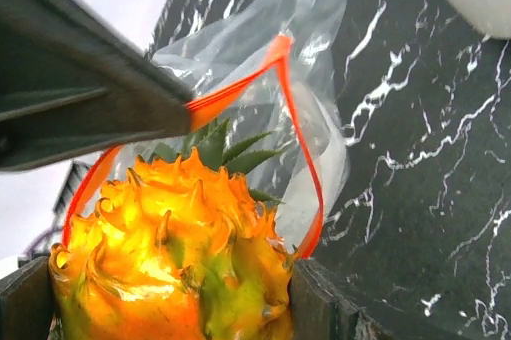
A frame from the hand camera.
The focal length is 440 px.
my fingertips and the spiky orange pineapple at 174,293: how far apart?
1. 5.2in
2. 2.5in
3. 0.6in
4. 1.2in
4. 1.2in
